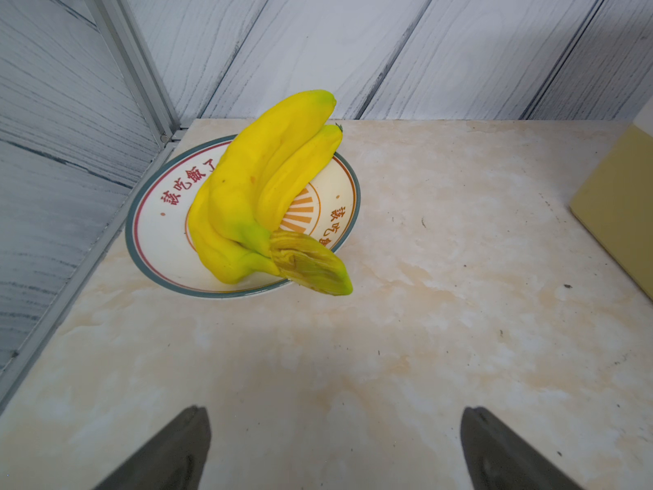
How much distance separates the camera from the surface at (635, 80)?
34cm
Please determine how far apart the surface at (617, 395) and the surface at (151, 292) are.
32cm
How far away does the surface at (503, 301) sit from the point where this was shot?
20cm
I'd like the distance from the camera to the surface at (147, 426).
16cm
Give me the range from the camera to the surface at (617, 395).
16cm
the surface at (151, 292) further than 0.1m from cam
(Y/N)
Y
